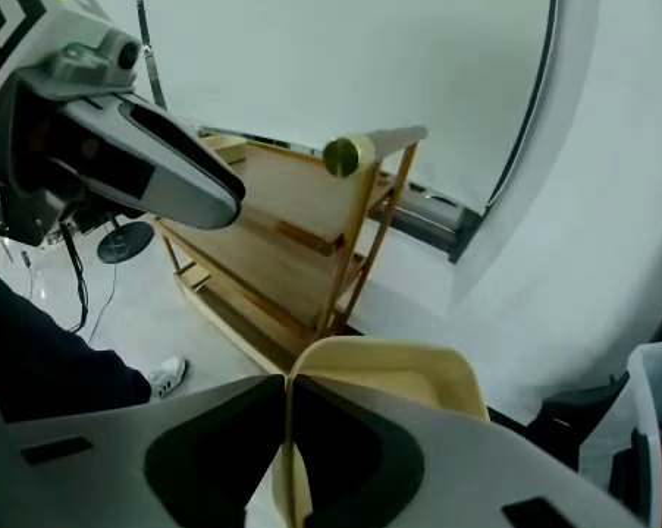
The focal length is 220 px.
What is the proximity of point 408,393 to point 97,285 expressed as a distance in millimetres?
1507

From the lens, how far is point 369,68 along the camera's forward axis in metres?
0.468

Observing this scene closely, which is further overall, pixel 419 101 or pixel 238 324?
pixel 238 324

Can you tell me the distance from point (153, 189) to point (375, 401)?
0.434 ft

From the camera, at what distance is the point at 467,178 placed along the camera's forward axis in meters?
0.508

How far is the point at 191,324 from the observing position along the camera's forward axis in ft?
2.692

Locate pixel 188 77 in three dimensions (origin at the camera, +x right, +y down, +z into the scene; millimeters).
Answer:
(-656, -945, 756)

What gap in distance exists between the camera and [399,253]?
743mm

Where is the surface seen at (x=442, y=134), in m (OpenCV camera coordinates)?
(0.280, -0.310, 0.483)

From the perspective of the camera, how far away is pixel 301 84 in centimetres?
57.6

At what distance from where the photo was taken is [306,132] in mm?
674

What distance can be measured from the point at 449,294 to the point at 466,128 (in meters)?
0.445

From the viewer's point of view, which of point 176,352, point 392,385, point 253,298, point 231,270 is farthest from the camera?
point 176,352

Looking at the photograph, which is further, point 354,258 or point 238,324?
point 238,324

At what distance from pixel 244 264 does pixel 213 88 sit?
85.2 centimetres

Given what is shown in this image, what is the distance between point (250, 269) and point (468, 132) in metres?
0.623

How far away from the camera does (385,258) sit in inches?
27.96

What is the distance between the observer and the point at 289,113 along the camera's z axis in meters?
0.658

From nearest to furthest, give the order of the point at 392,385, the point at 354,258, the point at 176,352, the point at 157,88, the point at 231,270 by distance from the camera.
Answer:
the point at 392,385
the point at 231,270
the point at 354,258
the point at 176,352
the point at 157,88

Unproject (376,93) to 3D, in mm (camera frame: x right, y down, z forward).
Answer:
(133, -440, 501)

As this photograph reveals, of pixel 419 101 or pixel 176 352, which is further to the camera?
pixel 176 352

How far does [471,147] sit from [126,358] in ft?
4.481

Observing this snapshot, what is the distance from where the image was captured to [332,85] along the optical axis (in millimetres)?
540
